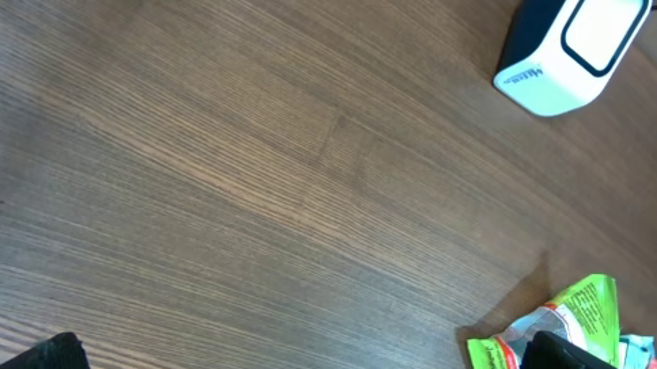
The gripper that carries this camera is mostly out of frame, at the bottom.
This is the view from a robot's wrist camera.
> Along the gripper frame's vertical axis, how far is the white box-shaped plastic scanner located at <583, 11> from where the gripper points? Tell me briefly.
It's 5.4 cm up.
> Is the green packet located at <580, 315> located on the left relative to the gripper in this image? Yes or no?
no
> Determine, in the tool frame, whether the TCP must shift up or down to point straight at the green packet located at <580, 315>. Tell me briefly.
Move the gripper down.
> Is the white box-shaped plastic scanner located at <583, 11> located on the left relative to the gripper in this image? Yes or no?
no
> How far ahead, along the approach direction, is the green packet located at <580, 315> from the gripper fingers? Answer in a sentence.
The green packet located at <580, 315> lies ahead of the gripper tips, along the gripper axis, by 25.9 cm.
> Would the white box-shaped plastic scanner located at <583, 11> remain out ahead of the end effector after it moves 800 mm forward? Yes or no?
no
